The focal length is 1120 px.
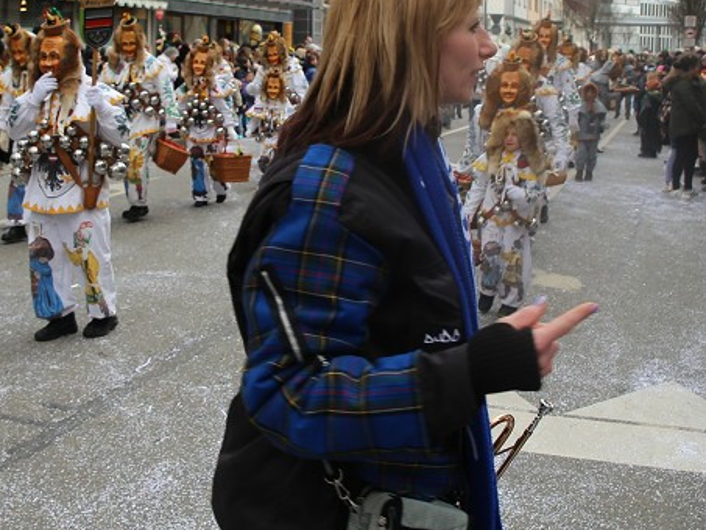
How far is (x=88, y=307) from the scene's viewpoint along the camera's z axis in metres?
7.36

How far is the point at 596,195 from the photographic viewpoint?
15.5 metres

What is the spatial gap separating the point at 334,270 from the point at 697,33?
61.3 meters

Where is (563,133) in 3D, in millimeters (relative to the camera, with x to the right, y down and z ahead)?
(1632, -1026, 8675)

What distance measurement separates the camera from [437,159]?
1.99 m

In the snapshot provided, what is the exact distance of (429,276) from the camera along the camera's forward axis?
6.04 feet

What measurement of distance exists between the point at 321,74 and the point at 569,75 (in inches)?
445

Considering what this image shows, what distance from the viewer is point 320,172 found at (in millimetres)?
1777

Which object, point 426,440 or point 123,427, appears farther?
point 123,427

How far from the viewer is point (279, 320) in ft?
5.79

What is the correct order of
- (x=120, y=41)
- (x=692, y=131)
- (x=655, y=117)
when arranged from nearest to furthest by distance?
(x=120, y=41) < (x=692, y=131) < (x=655, y=117)

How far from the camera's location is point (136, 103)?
12.2 meters

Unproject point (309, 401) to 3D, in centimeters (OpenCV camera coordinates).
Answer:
(-7, 20, 174)

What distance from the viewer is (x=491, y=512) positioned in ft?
6.76

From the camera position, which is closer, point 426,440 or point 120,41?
point 426,440

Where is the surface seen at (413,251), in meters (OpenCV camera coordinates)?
(0.10, -0.02, 1.82)

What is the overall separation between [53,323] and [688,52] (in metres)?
12.2

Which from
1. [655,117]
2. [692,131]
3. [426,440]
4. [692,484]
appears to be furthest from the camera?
[655,117]

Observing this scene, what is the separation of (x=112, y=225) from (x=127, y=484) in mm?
7428

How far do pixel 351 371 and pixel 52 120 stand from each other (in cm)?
611

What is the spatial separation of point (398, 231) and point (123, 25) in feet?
35.6

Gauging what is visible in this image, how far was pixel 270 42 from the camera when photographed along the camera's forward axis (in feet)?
48.6
